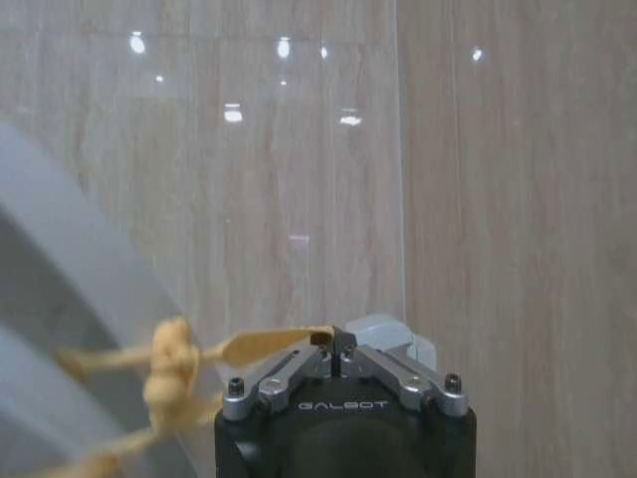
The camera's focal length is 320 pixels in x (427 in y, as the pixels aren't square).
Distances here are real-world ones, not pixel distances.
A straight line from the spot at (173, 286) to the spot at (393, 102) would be 61.7 centimetres long.
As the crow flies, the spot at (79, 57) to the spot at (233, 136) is 37.1 centimetres.
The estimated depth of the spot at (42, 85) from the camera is 71.4 centimetres.
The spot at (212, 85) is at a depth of 75.9 centimetres.
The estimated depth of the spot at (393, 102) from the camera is 80.1 centimetres.
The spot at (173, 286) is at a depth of 71.4 centimetres.
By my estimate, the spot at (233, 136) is 75.7 centimetres from the camera.
